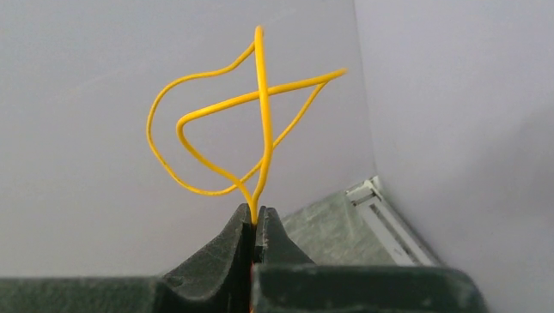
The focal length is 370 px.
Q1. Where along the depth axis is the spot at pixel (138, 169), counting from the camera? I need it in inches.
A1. 17.4 inches

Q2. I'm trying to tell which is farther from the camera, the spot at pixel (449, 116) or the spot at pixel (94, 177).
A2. The spot at pixel (94, 177)

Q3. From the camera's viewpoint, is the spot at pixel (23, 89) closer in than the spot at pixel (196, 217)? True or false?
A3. True

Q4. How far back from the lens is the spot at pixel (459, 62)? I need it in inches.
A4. 11.6 inches

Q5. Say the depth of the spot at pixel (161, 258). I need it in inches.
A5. 20.9 inches

